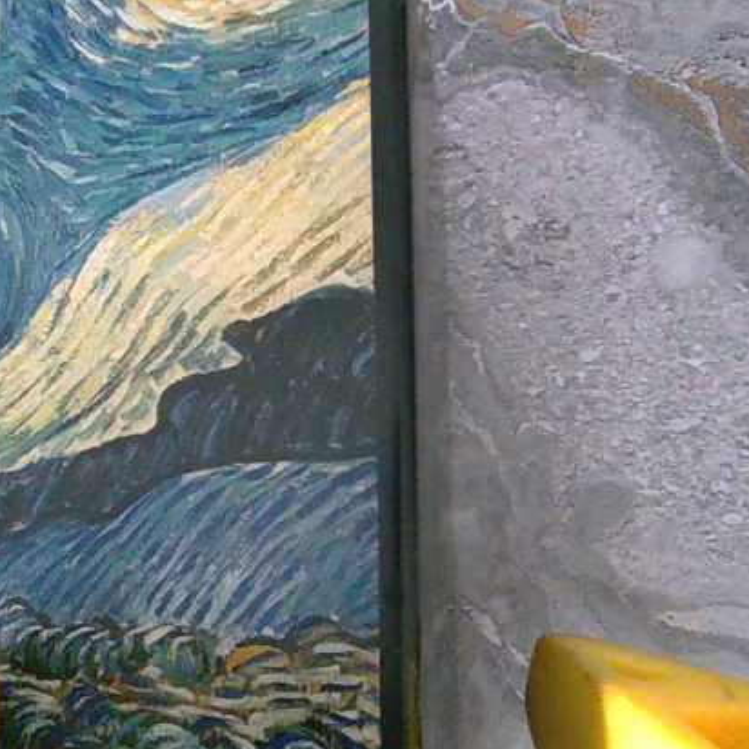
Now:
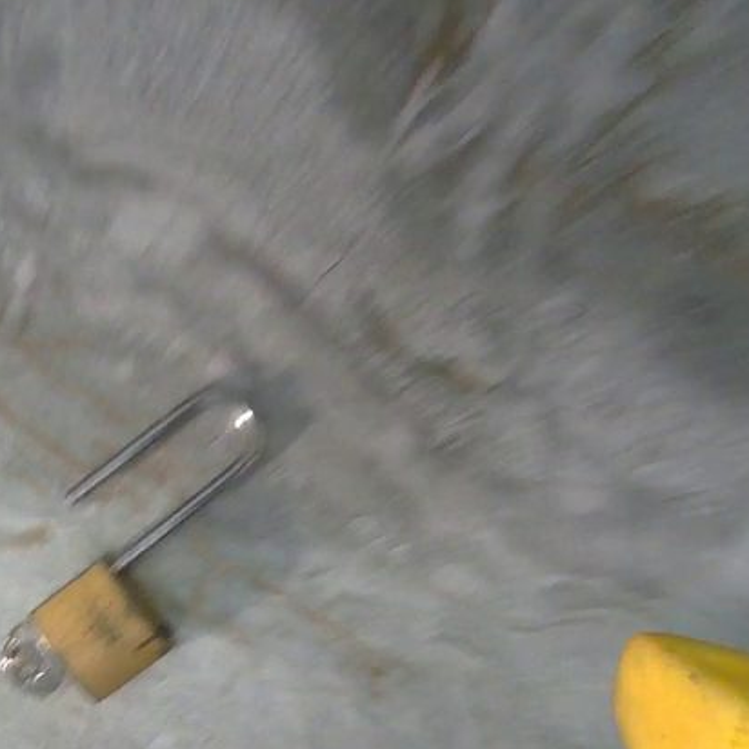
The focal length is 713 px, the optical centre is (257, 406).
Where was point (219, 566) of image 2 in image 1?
out of view
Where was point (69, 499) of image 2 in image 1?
out of view
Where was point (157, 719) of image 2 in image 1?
out of view
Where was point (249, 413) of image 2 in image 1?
out of view
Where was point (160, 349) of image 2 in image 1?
out of view
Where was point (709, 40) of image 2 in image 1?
out of view
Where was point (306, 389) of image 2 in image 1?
out of view
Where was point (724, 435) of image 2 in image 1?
out of view
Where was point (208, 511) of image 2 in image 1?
out of view
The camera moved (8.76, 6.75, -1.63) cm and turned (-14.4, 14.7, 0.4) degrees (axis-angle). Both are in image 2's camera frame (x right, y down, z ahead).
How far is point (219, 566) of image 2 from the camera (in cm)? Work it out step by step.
Same point in image 1: out of view, so can't triangulate
Depth ≈ 18.8 cm
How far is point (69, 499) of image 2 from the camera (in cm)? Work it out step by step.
Same point in image 1: out of view, so can't triangulate
Depth ≈ 19.0 cm
